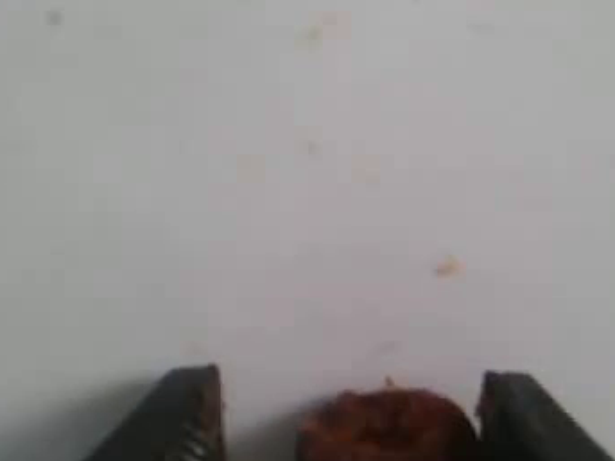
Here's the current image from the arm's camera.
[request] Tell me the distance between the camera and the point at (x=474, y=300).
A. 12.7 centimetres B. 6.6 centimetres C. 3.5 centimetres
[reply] A
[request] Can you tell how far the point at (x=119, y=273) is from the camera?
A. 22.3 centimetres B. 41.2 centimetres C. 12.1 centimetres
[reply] C
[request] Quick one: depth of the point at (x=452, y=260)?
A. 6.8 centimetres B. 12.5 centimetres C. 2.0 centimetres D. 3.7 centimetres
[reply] B
